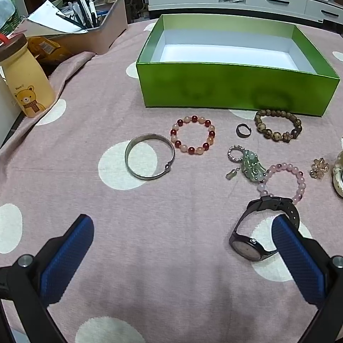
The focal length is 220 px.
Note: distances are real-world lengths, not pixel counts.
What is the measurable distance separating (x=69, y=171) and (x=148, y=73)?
6.24 inches

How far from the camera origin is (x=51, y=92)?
0.325 metres

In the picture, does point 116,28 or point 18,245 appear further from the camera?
point 116,28

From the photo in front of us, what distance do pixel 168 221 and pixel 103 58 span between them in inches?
14.64

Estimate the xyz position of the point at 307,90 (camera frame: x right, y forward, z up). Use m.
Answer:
(0.182, 0.233, 0.105)

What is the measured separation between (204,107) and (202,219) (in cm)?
16.0

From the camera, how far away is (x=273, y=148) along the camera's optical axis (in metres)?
0.247

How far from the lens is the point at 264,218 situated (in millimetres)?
204

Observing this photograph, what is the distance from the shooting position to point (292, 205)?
18.9 centimetres

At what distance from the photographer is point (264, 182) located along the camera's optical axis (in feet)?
0.723

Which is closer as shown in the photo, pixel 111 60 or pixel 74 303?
pixel 74 303

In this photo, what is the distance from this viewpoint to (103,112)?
30.5cm

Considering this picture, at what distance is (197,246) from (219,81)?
193 mm

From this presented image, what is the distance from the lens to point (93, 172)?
25.0 centimetres

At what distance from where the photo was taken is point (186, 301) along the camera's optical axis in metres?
0.169

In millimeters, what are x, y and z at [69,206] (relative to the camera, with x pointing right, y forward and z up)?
(-118, 228, -42)

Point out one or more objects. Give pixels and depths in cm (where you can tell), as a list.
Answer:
- pink bracelet (300,177)
- gold brooch (318,169): 21.3 cm
- black watch (247,244): 16.6 cm
- yellow bear bottle (26,78): 26.6 cm
- green pendant (250,164): 22.5 cm
- red bead bracelet (179,123)
